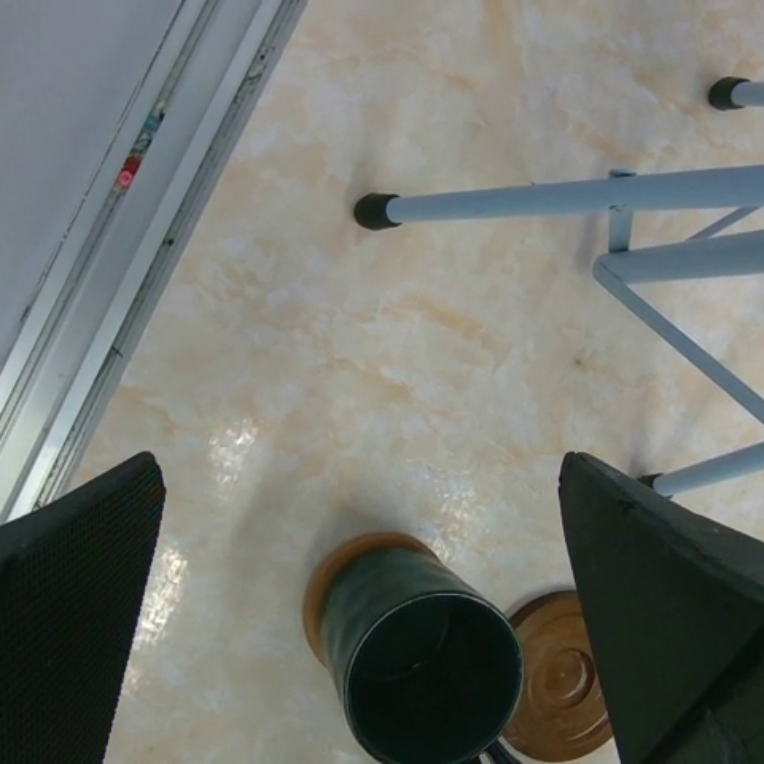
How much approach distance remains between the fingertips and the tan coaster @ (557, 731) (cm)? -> 3.0cm
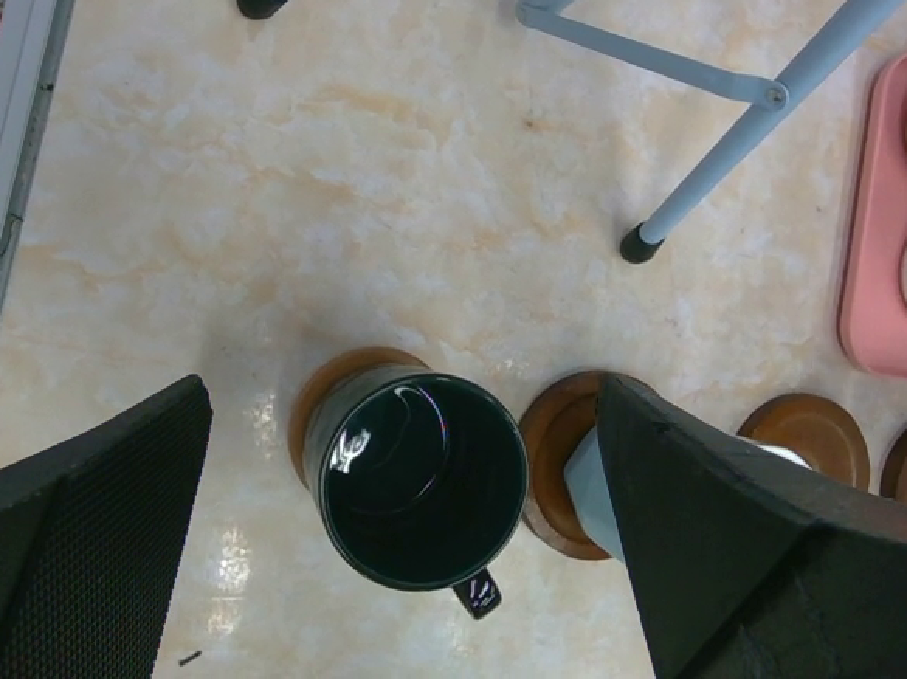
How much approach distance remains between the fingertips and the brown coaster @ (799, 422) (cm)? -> 13.7cm
